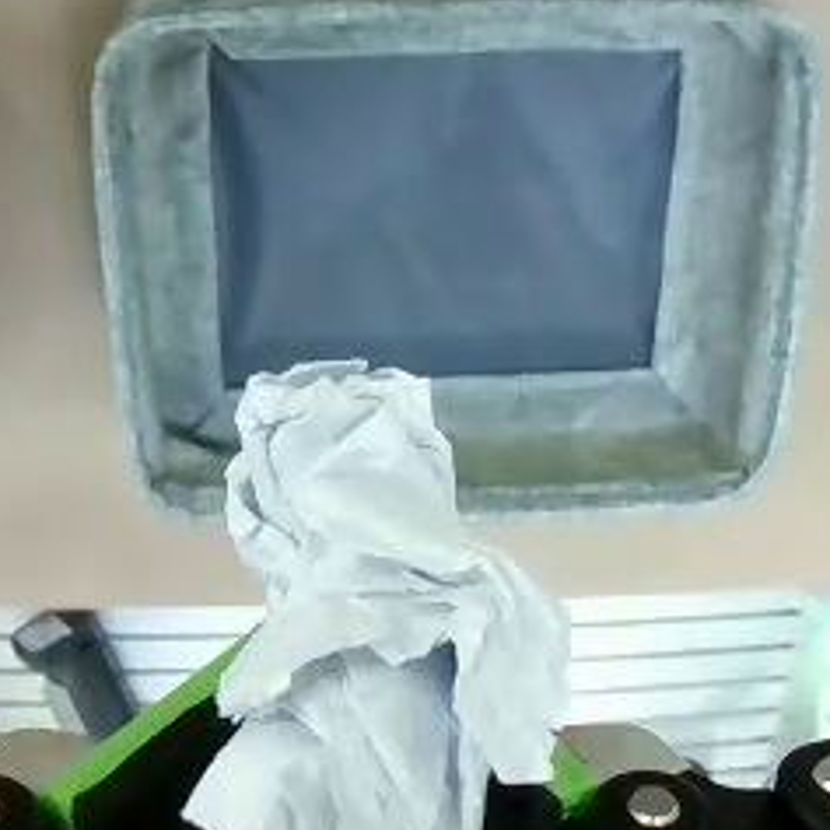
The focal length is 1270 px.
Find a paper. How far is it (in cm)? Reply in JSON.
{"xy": [397, 674], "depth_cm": 12.0}
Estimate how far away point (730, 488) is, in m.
0.536
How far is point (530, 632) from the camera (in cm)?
12.1
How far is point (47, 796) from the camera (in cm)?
11.0
